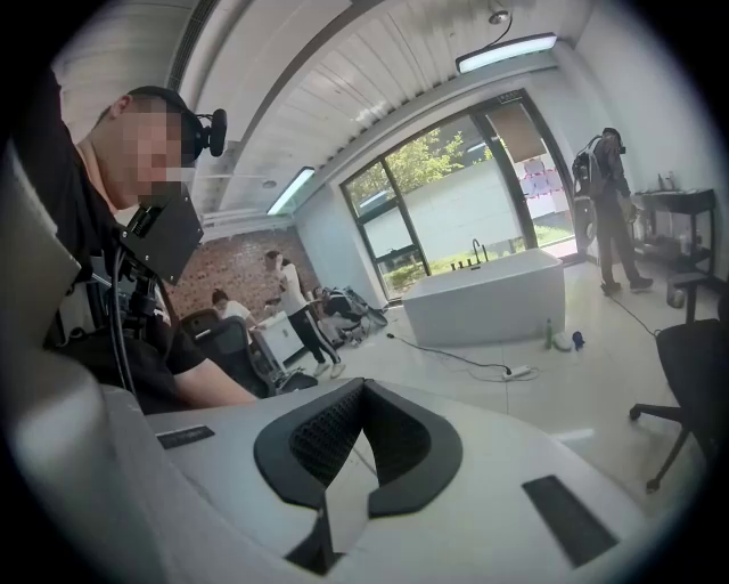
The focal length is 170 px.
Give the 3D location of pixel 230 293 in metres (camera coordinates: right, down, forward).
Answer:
(-3.419, 0.188, 4.013)

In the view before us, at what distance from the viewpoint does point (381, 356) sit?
2970 mm

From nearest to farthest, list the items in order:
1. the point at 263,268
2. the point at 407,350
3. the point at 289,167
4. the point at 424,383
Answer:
the point at 424,383 → the point at 407,350 → the point at 289,167 → the point at 263,268

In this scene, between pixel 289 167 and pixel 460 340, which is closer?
pixel 460 340

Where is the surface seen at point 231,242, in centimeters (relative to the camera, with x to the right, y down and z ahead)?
(-366.3, -129.6, 427.0)

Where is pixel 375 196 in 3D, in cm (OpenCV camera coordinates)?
(52.0, -259.1, 457.8)

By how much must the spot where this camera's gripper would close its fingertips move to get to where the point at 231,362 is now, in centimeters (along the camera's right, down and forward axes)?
(-122.8, 69.0, 127.9)

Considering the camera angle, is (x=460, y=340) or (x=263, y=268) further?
(x=263, y=268)

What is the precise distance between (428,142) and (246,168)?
433.6 cm

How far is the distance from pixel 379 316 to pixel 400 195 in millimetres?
3268

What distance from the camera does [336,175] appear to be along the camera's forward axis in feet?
14.356

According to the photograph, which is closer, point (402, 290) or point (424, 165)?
point (424, 165)

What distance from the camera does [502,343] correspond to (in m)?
1.779

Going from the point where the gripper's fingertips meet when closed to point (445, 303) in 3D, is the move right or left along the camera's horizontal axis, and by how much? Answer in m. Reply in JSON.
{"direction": "right", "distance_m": 1.199}

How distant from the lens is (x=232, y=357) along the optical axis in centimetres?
140.9

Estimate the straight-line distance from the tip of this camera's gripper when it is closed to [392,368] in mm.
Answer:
2714

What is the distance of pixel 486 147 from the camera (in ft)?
8.715

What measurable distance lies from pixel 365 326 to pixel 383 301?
1119mm

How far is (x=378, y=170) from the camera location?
13.841ft

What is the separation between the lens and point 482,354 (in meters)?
1.852

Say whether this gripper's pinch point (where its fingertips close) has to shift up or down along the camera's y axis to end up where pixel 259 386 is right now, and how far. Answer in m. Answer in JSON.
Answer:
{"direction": "down", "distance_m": 1.064}

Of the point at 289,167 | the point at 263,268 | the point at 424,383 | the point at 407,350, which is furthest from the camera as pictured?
the point at 263,268

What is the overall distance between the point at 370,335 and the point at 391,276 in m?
2.024

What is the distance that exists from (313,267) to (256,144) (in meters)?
4.359

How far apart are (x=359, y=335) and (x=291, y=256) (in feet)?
11.944

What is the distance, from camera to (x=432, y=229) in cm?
405.5

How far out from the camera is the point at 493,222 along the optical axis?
317.8cm
